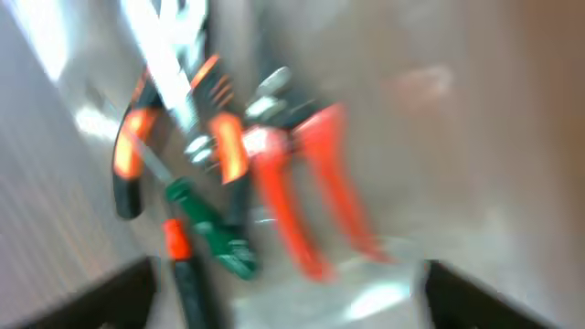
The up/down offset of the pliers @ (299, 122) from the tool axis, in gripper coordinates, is 2 cm up.
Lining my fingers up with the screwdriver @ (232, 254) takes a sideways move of 3 cm to the left.
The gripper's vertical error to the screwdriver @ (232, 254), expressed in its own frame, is 5 cm down.
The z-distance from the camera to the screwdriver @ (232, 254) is 18 cm.
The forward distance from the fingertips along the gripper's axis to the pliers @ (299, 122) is 9 cm.
